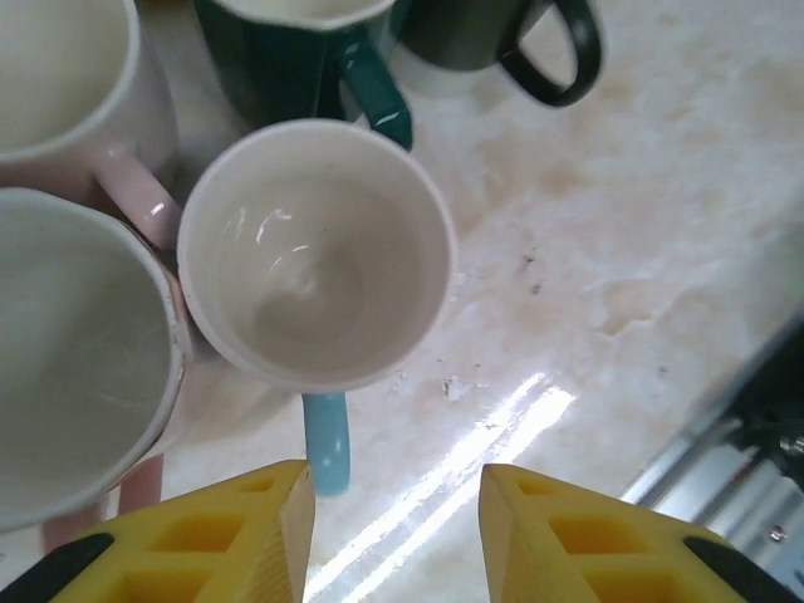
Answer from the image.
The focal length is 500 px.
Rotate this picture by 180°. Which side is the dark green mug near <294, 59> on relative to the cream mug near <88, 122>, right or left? Left
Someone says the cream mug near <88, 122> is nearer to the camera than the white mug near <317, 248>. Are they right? Yes
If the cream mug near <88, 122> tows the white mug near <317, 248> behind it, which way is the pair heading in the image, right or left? Left
